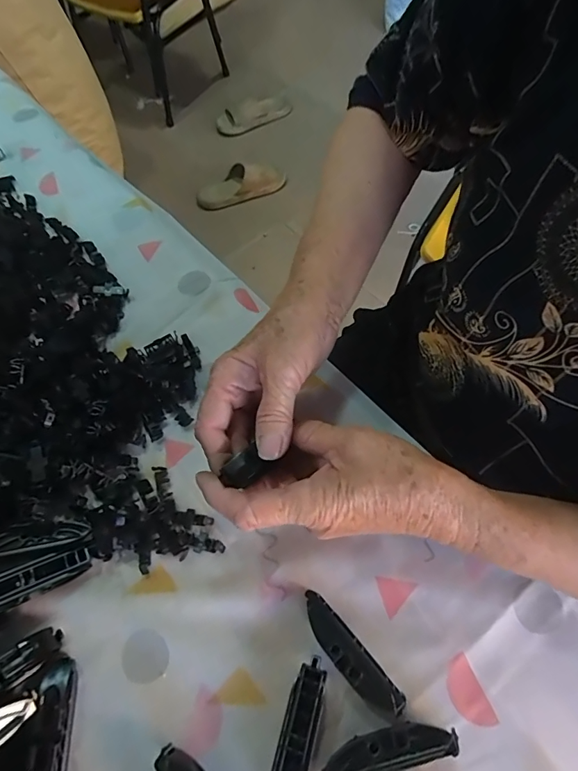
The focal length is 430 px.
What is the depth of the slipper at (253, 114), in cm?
149.6
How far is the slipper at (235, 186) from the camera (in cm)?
134.0
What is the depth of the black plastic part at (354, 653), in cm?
27.2
